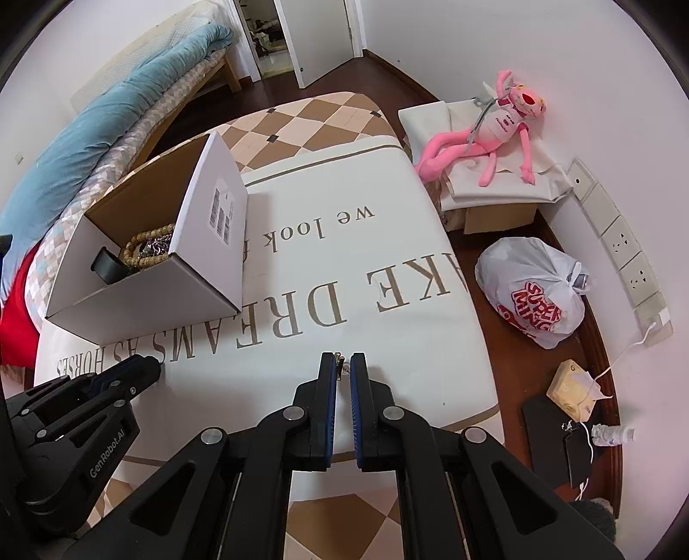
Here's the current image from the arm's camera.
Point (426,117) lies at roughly 622 mm from the camera.
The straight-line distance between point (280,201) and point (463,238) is 611 mm.
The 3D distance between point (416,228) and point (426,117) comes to 675 mm.
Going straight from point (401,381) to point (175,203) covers 237 mm.
